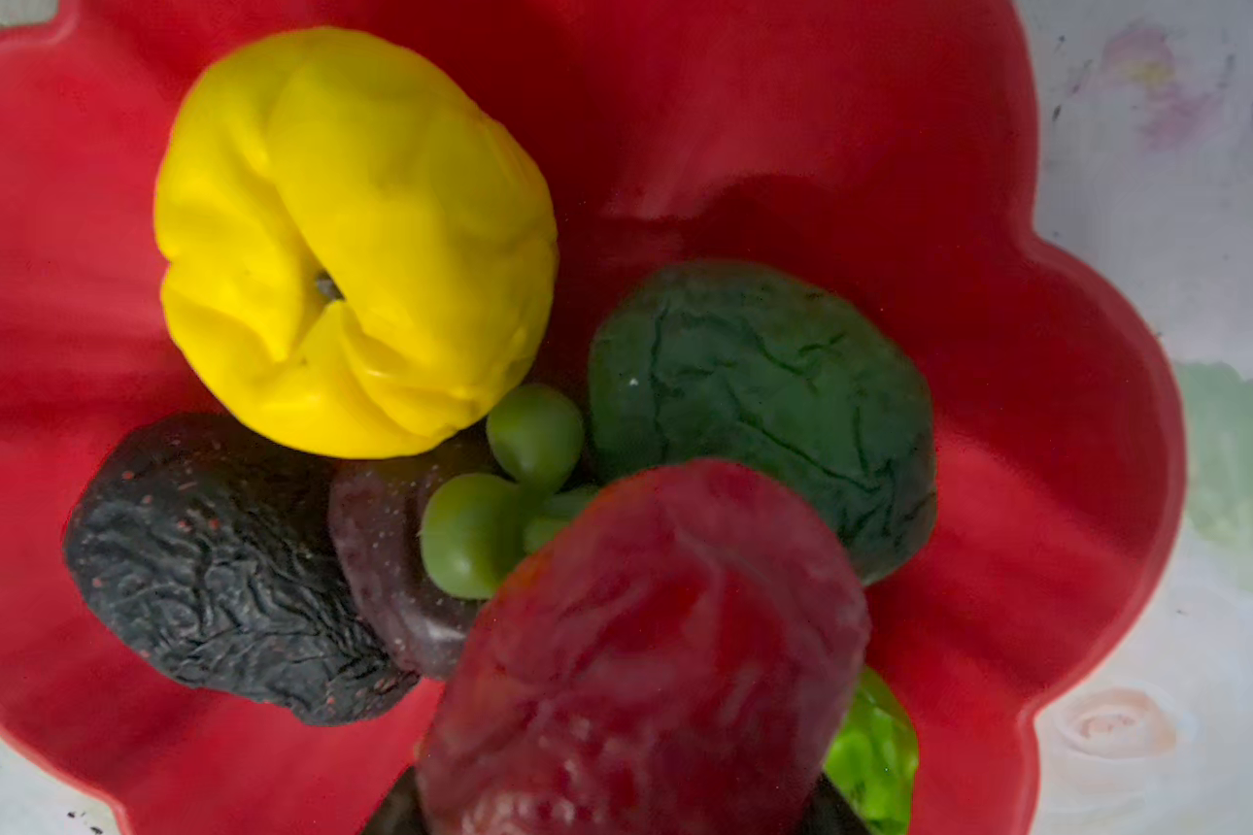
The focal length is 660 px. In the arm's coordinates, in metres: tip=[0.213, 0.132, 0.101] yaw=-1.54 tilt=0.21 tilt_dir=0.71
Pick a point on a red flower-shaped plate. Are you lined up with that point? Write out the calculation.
Red flower-shaped plate: at (717, 7)
Where the gripper would land: (638, 509)
Error right in the image ≈ 0.014 m
Error up in the image ≈ 0.107 m
Image right, in the arm's axes = (cos(yaw), sin(yaw)) = (cos(-1.54), sin(-1.54)) = (0.031, -1.000)
Image up, in the arm's axes = (-sin(yaw), cos(yaw)) = (1.000, 0.031)
Move = error right × image right + error up × image up = 0.014 × (0.031, -1.000) + 0.107 × (1.000, 0.031) = (0.107, -0.011) m
Goal = tip + move = (0.213, 0.132) + (0.107, -0.011) = (0.320, 0.121) m
Length of the move = √(0.107² + (-0.011)²) = 0.108 m
Lined up (within 0.02 m)? 0.108 ≥ 0.02, so no
